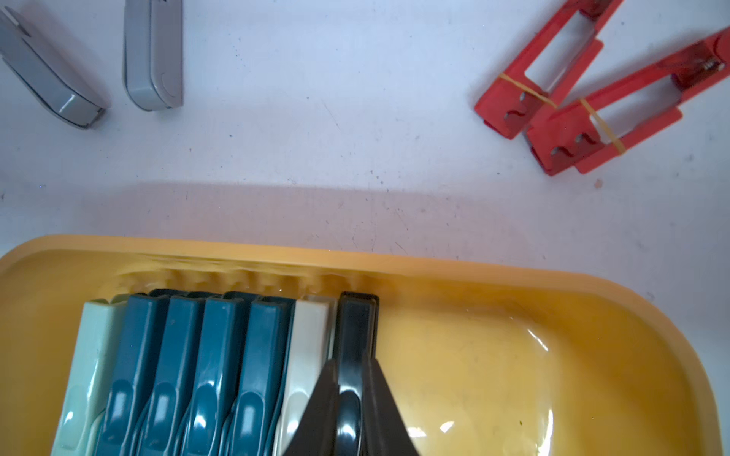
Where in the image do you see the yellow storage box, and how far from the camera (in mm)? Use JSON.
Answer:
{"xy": [553, 285], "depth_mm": 113}

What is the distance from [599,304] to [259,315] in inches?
7.01

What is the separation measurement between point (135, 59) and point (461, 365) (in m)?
0.321

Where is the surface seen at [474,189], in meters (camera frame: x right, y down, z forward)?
(0.090, -0.027, 0.194)

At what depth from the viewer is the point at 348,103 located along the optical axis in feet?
0.692

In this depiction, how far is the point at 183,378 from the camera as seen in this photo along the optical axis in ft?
0.523

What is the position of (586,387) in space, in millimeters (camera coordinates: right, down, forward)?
(138, 89, 153)

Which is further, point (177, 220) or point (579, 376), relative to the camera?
point (177, 220)

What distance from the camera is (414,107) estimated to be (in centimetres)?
20.6

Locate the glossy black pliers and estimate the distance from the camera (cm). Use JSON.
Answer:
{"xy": [355, 315], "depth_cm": 15.3}

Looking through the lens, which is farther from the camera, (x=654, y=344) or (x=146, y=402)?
(x=146, y=402)

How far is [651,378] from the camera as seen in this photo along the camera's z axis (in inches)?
4.60

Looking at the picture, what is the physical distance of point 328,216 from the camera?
0.656ft

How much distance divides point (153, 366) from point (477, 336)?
0.714ft

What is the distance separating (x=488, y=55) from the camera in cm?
20.6

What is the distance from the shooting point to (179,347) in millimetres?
163

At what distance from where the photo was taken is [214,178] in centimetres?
21.1

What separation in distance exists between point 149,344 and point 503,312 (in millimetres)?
236

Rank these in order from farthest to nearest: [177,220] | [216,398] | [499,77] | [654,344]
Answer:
[177,220] → [499,77] → [216,398] → [654,344]
